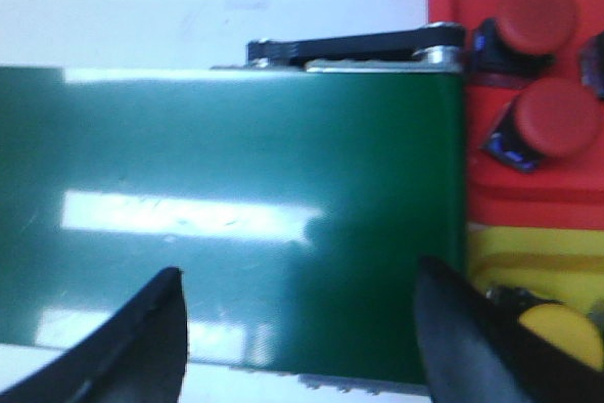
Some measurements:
Determine, in the wrist camera frame, whether the TCP must shift up or down to point straight at the red button near (538, 11). Answer: up
Left or right: where is the red button near (538, 11) relative to the jaws? Answer: right
How far forward, along the gripper's axis, is the yellow button near (562, 326) from the tips of the jaws (centimeters)? Number only. Answer: 8.5
Which way, up or down in the wrist camera picture, should the jaws move so they point straight at the yellow button near (562, 326)? Answer: down
Estimate how far the yellow tray near (571, 267) sits to the left or right of the gripper tips. Report lengths in centimeters. Number only. Count right as positive. Answer: 15.4
how far do I still have to push forward to be even with the red tray near (578, 191)
Report lengths in centimeters. Number only. Answer: 17.6
In the left-right direction, how far is the red tray near (578, 191) from the fingers (centimeters)? Number only. Count right as positive. Answer: 16.2
